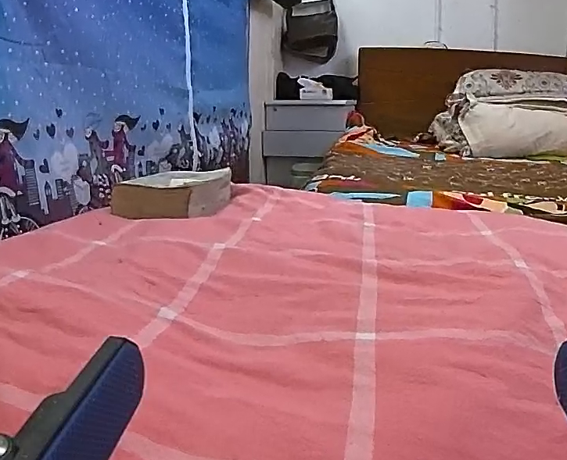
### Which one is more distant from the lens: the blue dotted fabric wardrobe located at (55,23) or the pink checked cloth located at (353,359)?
blue dotted fabric wardrobe

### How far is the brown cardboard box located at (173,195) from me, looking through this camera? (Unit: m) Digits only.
0.447

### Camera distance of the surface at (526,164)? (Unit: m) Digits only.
1.707

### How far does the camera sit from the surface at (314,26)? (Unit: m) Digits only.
2.535

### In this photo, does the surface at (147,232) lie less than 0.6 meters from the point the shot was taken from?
Yes.

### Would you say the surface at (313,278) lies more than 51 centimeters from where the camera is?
No.

